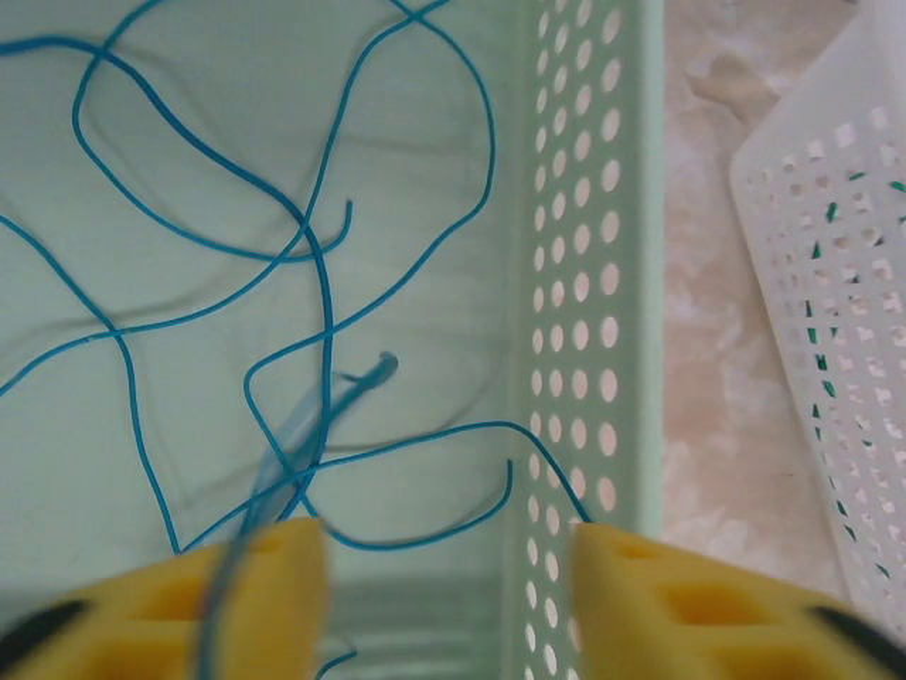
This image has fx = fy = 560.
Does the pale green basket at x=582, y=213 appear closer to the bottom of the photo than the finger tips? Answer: No.
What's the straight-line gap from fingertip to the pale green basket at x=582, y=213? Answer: Estimated at 116 mm.
